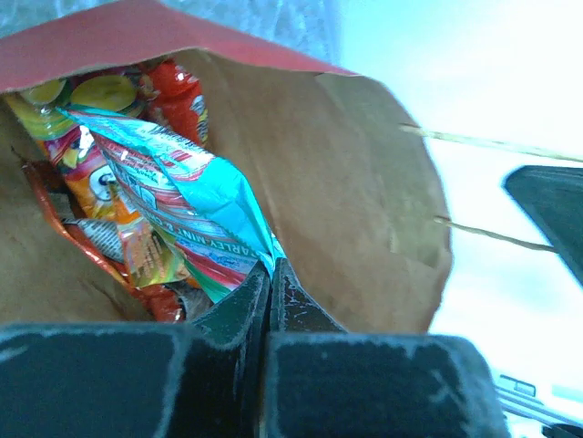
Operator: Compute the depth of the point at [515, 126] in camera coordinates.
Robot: About 19.9 in.
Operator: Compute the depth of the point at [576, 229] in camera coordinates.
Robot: About 6.0 in.
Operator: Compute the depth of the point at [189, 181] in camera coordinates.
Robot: About 5.4 in.
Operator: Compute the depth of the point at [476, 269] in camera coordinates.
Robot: About 24.8 in.
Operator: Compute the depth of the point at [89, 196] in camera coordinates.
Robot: About 12.4 in.
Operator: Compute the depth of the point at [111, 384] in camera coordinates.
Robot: About 1.2 in.
